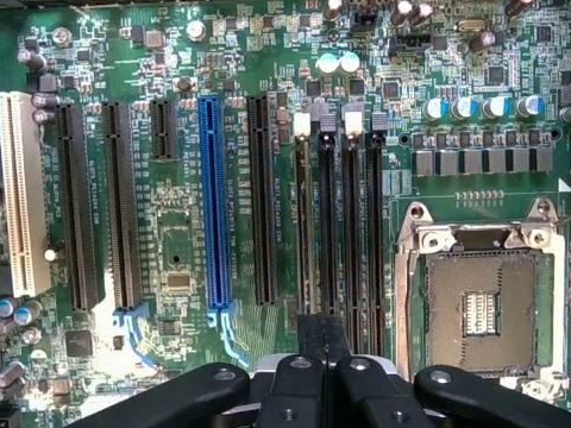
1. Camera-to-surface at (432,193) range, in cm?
About 20.8 centimeters.
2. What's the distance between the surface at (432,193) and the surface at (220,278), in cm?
About 10.1 centimeters.
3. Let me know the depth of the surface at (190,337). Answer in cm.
About 21.7 centimeters.
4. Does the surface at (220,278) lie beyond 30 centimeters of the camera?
No.
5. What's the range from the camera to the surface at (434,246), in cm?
About 20.7 centimeters.
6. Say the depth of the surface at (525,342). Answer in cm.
About 21.5 centimeters.
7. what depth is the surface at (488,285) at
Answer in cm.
About 21.2 centimeters.
